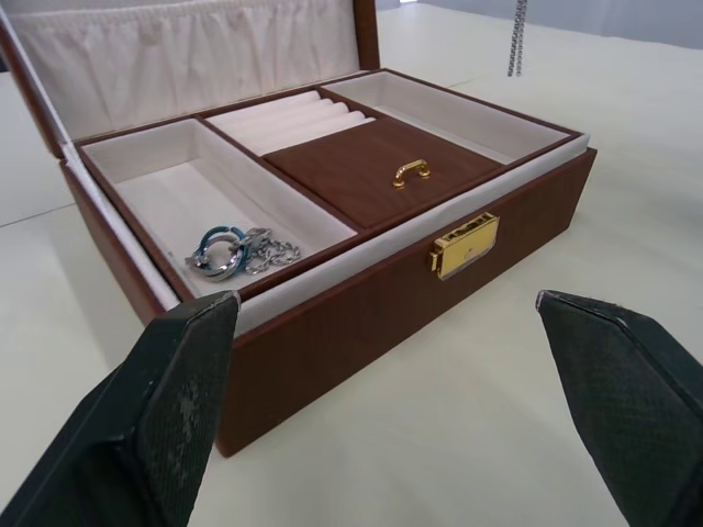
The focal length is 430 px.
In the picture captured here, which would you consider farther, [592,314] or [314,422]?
[314,422]

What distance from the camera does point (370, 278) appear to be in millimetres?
152

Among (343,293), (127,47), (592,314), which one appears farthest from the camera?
(127,47)

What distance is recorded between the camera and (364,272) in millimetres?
151

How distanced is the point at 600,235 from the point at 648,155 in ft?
0.431

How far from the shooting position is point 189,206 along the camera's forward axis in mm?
218

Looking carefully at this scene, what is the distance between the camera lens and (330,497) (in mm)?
135

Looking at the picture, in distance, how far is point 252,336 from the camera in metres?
0.129

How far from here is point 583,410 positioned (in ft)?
0.270

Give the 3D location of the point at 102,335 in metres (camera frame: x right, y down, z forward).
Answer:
(-0.109, 0.033, 0.189)

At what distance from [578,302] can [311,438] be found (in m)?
0.104

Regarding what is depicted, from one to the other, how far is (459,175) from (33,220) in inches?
10.17

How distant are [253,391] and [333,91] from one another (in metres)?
0.225

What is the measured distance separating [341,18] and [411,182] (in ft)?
0.657

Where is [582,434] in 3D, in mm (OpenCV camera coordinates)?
(45, 34, 84)

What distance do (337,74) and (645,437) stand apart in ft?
1.045

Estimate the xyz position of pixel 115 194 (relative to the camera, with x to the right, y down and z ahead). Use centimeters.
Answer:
(-9.4, -2.6, 17.3)

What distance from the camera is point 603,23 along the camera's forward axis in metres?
0.709

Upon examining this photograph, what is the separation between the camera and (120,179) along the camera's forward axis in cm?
23.9

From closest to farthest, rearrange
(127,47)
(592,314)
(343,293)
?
(592,314), (343,293), (127,47)

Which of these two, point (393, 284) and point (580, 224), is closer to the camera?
point (393, 284)

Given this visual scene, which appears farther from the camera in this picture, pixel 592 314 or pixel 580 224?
pixel 580 224

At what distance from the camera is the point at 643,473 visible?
6.7cm
